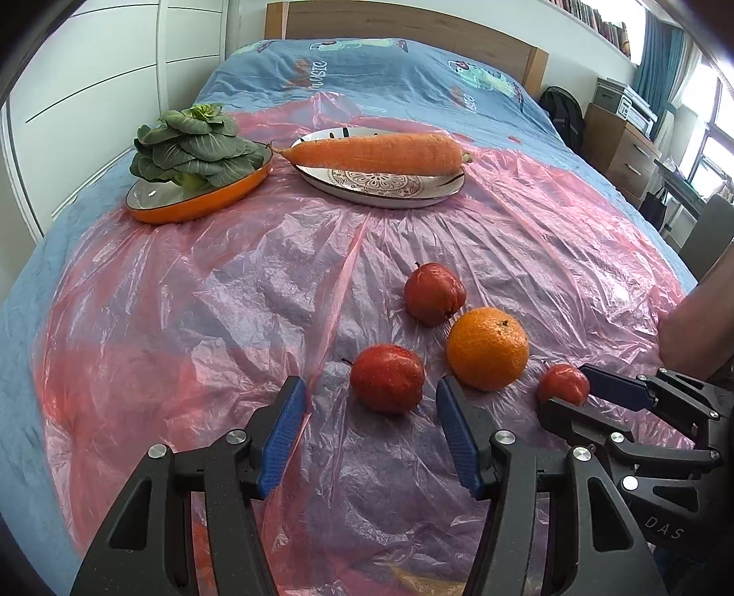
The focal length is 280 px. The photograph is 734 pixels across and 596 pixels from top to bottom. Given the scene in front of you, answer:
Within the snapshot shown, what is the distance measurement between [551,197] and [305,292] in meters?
0.367

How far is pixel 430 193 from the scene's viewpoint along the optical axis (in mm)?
242

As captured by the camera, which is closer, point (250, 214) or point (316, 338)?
point (316, 338)

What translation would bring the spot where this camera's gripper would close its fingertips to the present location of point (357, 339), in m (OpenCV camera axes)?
(-0.005, -0.020, 0.010)

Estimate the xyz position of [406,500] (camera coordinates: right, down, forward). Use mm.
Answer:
(16, 78, 96)

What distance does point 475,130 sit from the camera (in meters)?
0.500

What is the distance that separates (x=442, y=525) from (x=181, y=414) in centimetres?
12.1

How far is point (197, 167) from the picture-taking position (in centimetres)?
19.3

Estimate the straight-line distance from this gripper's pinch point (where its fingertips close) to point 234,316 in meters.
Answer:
0.075

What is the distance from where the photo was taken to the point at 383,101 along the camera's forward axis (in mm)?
582

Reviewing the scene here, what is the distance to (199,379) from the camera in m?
0.107

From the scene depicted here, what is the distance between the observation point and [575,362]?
0.146m

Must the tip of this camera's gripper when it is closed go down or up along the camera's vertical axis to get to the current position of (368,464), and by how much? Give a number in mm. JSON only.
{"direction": "down", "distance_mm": 29}

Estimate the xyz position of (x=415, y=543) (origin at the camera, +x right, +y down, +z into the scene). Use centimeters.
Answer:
(1.9, 9.5, 8.5)

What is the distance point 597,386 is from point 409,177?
248 mm

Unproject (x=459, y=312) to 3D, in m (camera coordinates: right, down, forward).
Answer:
(0.055, 0.002, 0.162)

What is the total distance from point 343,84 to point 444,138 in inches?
27.25

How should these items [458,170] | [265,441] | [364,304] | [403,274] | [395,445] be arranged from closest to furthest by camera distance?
[265,441]
[395,445]
[364,304]
[403,274]
[458,170]

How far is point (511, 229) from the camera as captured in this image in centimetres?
22.2

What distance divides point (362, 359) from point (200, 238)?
0.498 feet

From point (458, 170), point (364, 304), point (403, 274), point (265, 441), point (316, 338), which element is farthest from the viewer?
point (458, 170)

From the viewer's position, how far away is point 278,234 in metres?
0.177

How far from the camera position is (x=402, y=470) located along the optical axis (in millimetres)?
104

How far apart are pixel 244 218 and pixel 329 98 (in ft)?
0.976

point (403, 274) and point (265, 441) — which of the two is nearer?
point (265, 441)

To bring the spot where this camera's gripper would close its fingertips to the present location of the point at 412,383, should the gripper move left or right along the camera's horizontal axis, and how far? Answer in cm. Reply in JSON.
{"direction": "right", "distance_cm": 1.9}

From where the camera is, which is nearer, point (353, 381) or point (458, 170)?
point (353, 381)
